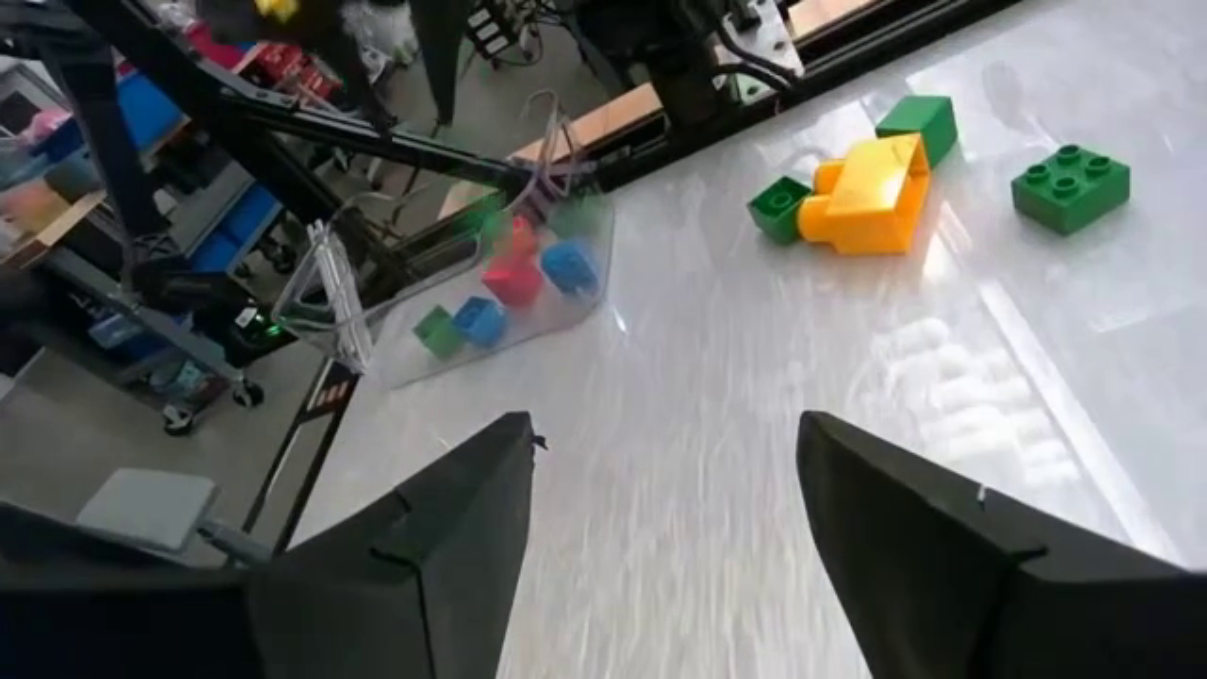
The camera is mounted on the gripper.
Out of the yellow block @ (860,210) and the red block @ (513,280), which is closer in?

The closer one is the yellow block.

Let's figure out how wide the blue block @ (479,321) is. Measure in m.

About 0.038 metres.

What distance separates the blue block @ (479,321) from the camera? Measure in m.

Roughly 0.467 metres.

